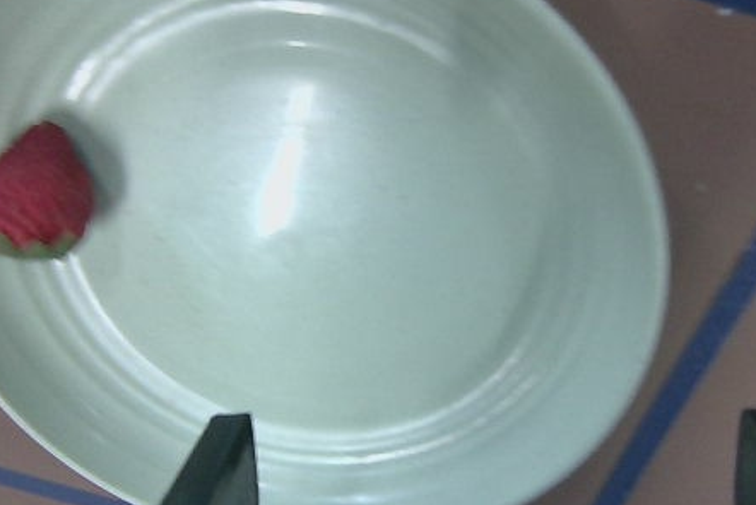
### What forward advance puts the fingertips level with the strawberry? Round it. Use a full sentence.
Projected onto the approach axis, the distance from the fingertips to the strawberry comes to 4 cm.

### What forward advance puts the fingertips level with the plate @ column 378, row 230? Round it. Use a full sentence.
Projected onto the approach axis, the distance from the fingertips to the plate comes to 6 cm.

### What's the sideways correction so the jaws line up with the strawberry? Round it. Use a full sentence.
The off-center distance of the strawberry from the gripper centerline is 11 cm left.

### What's the left-right separation from the fingertips to the plate? Round it. Use a full sentence.
Taken left-right from the claw, the plate is located 3 cm left.

### Measure how far the strawberry sits above or below the gripper's centerline in the wrist view. Round it. Use a full sentence.
Seen from the wrist camera, the strawberry sits off the gripper axis vertically, at 4 cm up.

